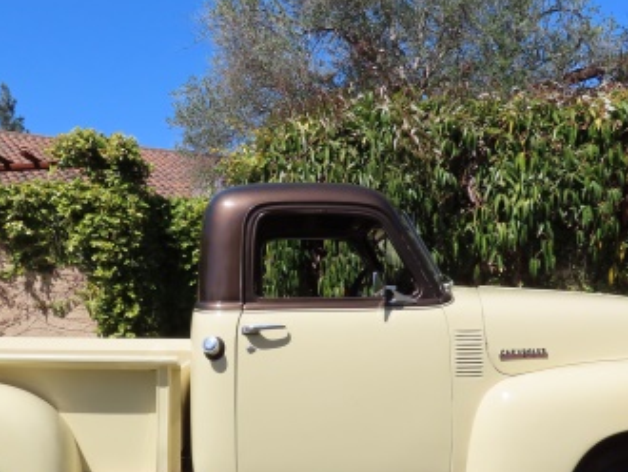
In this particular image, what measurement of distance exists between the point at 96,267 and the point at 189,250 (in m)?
0.82

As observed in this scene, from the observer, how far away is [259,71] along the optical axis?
11499 millimetres

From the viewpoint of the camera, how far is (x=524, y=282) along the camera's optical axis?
247 inches

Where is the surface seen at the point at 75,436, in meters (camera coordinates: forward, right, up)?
(3.40, -1.10, -0.92)

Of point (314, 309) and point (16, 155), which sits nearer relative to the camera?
point (314, 309)

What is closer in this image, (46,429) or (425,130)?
(46,429)

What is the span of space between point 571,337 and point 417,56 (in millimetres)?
7762

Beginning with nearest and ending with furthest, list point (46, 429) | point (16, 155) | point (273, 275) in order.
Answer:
1. point (46, 429)
2. point (273, 275)
3. point (16, 155)

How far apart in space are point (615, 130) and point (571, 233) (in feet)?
2.69

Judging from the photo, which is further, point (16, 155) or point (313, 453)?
point (16, 155)

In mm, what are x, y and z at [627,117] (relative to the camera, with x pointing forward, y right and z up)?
(6173, 2350, 879)

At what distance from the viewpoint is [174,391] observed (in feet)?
11.2

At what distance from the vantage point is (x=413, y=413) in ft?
11.2

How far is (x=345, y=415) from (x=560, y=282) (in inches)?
137

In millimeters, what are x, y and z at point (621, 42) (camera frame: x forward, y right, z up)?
(10872, 4023, 2510)

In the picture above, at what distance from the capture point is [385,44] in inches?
439

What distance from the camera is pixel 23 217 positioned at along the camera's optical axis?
621cm

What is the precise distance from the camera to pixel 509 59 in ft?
34.0

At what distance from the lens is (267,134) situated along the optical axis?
255 inches

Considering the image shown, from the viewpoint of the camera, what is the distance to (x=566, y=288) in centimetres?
631

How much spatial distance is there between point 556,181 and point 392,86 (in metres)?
3.56

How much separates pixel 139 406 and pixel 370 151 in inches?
129

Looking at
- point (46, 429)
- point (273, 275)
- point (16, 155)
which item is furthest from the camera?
point (16, 155)
